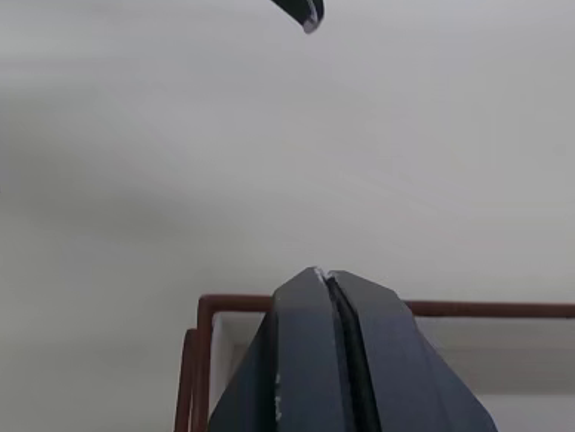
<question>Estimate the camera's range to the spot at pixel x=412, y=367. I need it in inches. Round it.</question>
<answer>Approx. 3 in.</answer>
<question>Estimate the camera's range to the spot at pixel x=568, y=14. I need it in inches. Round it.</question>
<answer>Approx. 14 in.</answer>
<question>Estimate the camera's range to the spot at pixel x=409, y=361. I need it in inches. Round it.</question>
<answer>Approx. 3 in.</answer>
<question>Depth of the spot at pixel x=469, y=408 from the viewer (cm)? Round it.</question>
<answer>Approx. 7 cm.</answer>
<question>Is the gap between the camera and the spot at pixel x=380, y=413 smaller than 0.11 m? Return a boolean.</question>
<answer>True</answer>
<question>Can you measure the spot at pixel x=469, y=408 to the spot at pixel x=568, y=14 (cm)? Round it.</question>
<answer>Approx. 36 cm.</answer>
